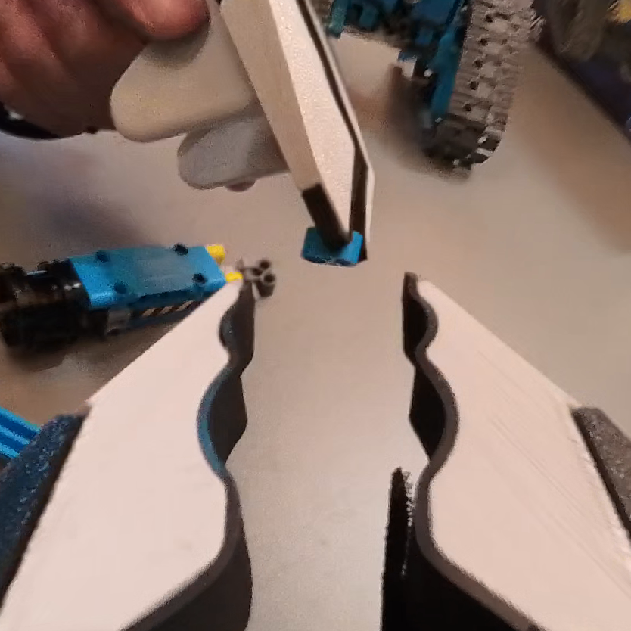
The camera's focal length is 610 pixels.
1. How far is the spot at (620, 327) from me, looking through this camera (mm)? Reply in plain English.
Maybe 334mm.
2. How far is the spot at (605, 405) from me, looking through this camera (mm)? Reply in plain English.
Maybe 291mm.
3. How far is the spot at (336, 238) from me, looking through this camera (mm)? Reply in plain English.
Maybe 152mm.
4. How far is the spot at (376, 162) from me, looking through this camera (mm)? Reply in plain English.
Maybe 365mm.
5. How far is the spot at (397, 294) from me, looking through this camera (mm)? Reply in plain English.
Maybe 298mm.
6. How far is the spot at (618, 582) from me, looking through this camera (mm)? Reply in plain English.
Maybe 65mm.
